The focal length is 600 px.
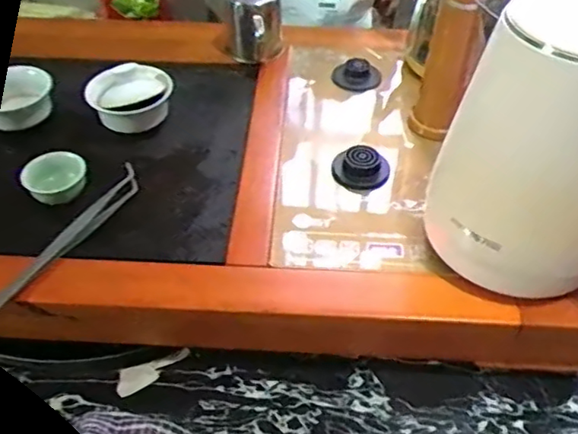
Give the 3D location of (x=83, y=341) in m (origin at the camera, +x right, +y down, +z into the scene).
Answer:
(-0.185, 0.112, 0.543)

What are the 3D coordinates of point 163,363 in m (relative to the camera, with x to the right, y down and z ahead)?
(-0.114, 0.132, 0.546)

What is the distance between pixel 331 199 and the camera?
136.9cm

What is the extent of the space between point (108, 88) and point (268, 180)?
24.1 centimetres

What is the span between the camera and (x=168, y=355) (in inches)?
21.74

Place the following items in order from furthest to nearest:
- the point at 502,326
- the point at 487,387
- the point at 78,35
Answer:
the point at 78,35
the point at 487,387
the point at 502,326

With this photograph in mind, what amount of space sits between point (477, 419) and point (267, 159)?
30.7cm

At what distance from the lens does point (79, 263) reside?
0.524m

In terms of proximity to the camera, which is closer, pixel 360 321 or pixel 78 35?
pixel 360 321

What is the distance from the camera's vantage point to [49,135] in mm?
679

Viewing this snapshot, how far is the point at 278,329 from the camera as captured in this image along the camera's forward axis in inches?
19.67

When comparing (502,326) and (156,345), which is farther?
(156,345)

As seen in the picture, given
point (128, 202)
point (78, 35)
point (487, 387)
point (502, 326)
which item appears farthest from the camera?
point (78, 35)

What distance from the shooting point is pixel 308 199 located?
1.364 metres

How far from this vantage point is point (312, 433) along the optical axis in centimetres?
49.6

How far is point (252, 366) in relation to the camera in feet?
1.775

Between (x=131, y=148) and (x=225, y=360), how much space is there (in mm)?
260

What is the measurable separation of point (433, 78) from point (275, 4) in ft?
0.774

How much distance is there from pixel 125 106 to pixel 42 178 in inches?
4.48

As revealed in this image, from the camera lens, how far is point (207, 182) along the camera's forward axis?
2.008 feet

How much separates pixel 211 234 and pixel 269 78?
276mm

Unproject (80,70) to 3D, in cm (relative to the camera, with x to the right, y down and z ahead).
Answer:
(-24.5, -17.2, 70.8)

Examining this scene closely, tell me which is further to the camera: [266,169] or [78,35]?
[78,35]
